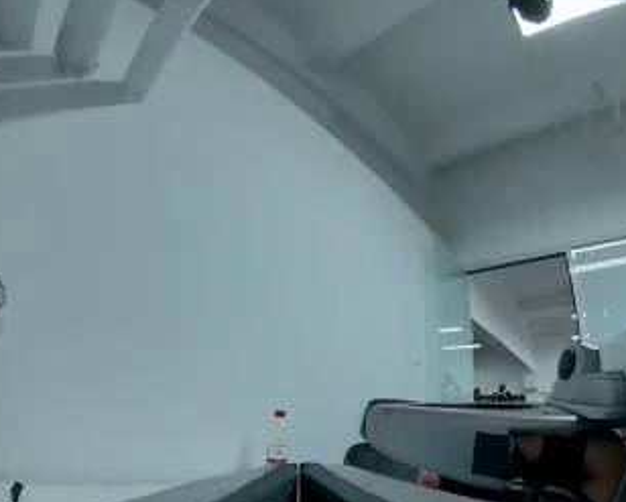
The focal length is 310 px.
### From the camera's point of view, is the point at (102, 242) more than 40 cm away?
yep

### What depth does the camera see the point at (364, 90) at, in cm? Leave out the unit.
251

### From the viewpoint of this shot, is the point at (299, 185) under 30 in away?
nope

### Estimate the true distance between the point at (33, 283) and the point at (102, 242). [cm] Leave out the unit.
20

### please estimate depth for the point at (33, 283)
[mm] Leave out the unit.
566

